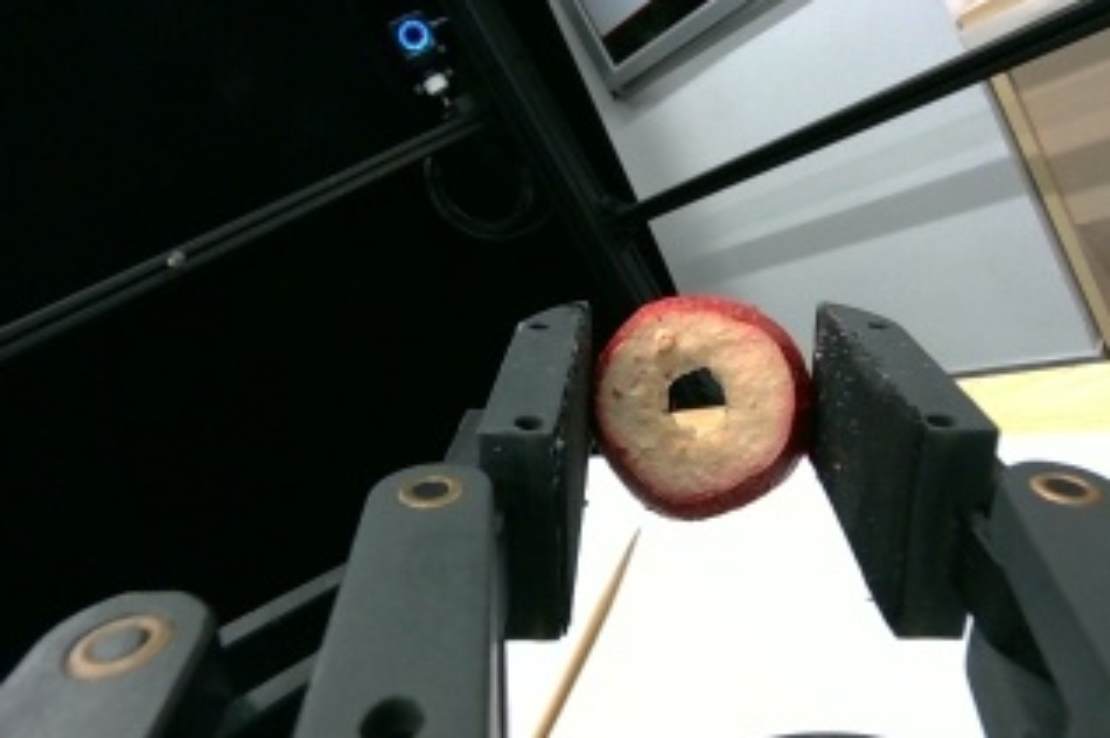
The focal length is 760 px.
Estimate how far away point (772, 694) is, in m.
0.31
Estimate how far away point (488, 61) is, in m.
1.51
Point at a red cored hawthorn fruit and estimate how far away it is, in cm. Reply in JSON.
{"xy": [698, 459], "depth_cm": 10.6}
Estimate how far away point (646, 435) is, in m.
0.11
